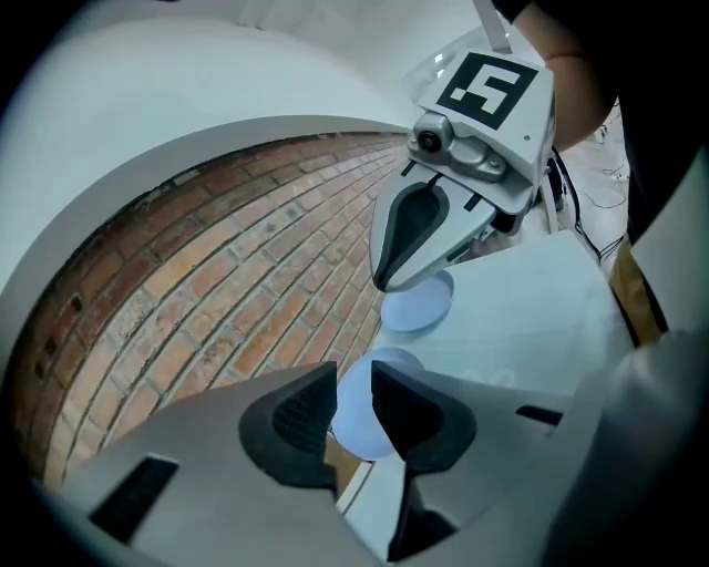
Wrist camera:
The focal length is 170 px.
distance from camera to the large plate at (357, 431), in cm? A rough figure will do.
32 cm.
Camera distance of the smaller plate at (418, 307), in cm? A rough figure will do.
52 cm.
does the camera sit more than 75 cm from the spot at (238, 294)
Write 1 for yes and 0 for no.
0
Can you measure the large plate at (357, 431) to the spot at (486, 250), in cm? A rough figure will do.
188 cm.
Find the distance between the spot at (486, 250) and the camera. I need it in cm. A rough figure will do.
145 cm.
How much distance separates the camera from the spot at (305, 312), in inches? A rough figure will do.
17 in.
